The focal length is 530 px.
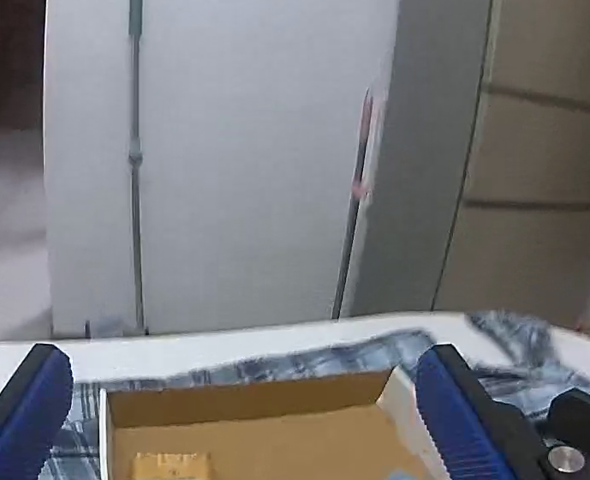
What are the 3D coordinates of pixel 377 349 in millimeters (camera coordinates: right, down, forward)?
(85, 112, 530)

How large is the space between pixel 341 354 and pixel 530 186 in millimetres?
825

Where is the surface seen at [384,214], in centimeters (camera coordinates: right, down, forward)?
(25.9, -7.1, 150.3)

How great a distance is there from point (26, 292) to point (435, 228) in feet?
4.896

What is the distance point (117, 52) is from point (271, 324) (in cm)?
95.4

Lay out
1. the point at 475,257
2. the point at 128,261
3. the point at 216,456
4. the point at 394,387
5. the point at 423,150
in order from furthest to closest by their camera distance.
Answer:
1. the point at 128,261
2. the point at 423,150
3. the point at 475,257
4. the point at 394,387
5. the point at 216,456

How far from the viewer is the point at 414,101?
1.308 m

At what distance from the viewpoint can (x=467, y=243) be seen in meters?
1.153

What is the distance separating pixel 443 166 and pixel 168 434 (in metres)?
0.983

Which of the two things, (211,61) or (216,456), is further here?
(211,61)

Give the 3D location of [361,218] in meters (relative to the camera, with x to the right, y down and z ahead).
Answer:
(0.207, -0.066, 1.624)

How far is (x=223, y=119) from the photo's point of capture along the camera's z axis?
137.6 cm

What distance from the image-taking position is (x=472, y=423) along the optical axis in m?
0.087

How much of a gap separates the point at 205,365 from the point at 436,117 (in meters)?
0.947

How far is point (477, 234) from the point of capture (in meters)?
1.149

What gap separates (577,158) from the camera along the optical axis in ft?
3.730

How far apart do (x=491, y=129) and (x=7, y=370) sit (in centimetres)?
98.8

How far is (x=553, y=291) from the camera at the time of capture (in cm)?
130.3

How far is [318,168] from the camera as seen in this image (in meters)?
1.511

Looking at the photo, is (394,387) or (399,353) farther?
(399,353)

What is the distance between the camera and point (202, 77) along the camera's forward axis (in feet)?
4.317

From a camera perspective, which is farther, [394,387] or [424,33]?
[424,33]

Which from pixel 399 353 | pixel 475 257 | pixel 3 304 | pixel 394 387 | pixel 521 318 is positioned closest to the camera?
pixel 394 387
